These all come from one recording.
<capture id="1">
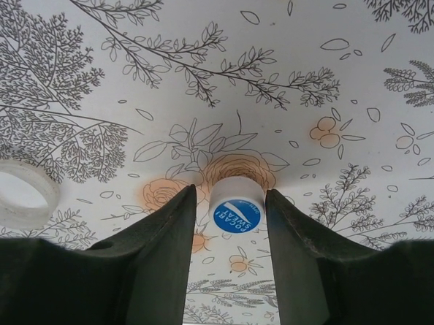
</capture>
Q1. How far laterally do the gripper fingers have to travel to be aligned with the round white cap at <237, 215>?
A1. 0.4 centimeters to the right

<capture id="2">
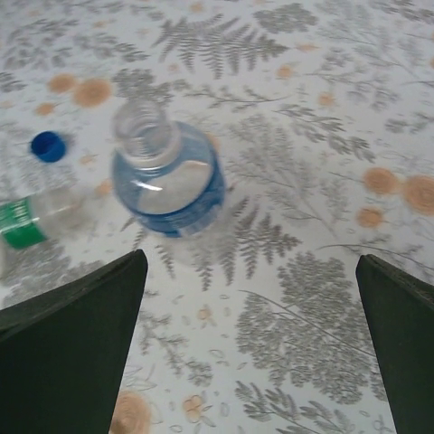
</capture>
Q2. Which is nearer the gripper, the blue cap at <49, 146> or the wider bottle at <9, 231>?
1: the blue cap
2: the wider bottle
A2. 2

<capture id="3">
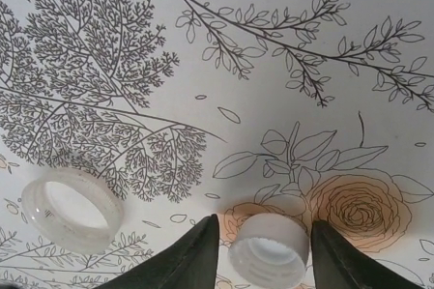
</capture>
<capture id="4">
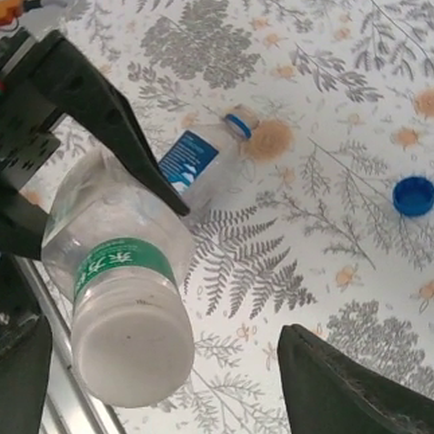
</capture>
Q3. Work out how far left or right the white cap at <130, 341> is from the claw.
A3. 1.1 centimeters to the left

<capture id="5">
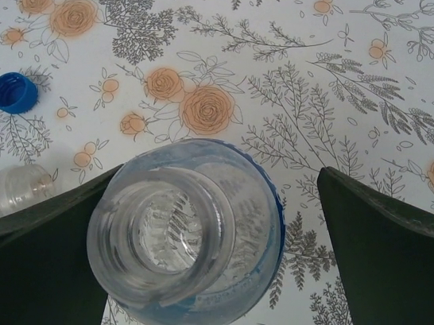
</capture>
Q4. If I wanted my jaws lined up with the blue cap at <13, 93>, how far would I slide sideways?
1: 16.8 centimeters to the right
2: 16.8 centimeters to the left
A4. 2

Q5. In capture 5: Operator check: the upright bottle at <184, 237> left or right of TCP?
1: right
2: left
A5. 2

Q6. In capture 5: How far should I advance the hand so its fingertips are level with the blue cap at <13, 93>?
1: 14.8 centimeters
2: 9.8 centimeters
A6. 2

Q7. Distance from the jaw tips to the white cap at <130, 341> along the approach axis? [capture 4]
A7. 0.7 centimeters

